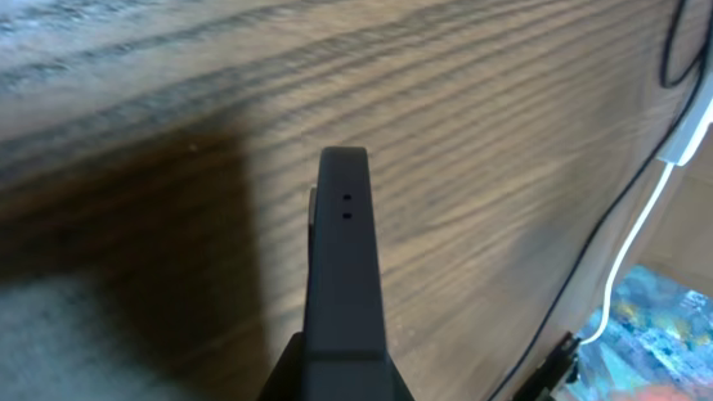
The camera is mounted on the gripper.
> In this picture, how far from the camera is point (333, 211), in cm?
9.0 centimeters
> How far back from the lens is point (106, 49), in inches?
2.6 inches
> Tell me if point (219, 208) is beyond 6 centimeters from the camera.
yes
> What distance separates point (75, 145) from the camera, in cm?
7.0 centimeters
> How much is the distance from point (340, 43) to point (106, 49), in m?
0.052 meters
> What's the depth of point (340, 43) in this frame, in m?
0.101 meters
